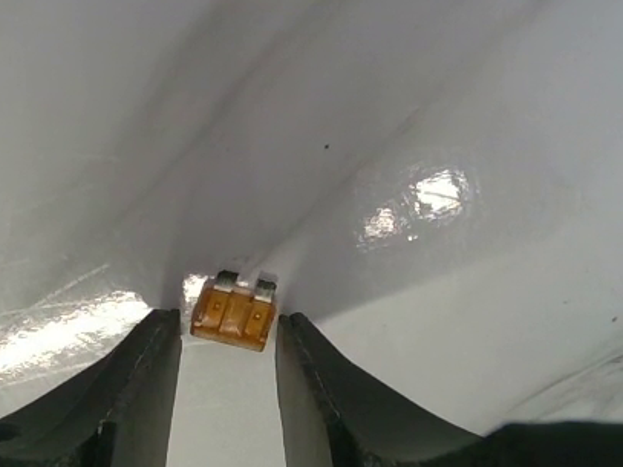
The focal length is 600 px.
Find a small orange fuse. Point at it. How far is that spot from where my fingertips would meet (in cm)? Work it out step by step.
Where the fingertips would meet: at (215, 325), depth ≈ 14.9 cm
Small orange fuse: at (231, 316), depth ≈ 14.5 cm
Ahead = object depth − fingertip depth = 14.5 − 14.9 = -0.4 cm
Right of the fingertips ≈ 0.4 cm
Down from the fingertips ≈ -0.3 cm
Distance = √(ahead² + right² + down²) = √((-0.4)² + 0.4² + (-0.3)²) = 0.6 cm
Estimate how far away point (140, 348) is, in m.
0.11
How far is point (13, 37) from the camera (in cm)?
11.9
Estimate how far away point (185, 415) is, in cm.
16.8
